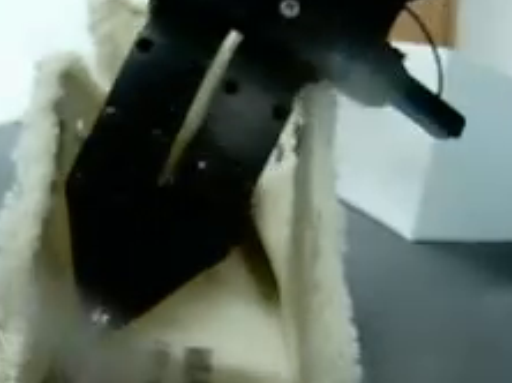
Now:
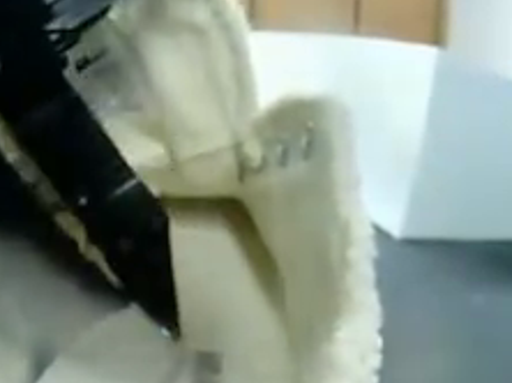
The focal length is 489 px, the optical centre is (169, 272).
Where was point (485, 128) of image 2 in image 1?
[494, 128]
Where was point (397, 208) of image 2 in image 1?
[409, 210]
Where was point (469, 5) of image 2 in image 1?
[478, 6]
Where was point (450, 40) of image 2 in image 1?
[460, 41]
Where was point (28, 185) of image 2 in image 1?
moved
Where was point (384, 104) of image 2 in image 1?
hidden
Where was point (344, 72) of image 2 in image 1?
hidden
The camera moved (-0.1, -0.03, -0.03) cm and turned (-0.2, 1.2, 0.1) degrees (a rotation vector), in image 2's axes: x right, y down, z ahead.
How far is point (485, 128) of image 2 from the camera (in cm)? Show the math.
Match in image 1: (494, 128)
Lens distortion: too large to triangulate
Estimated depth: about 30.8 cm
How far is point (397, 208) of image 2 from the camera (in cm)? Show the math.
Match in image 1: (409, 210)
Lens distortion: too large to triangulate
Estimated depth: about 33.0 cm
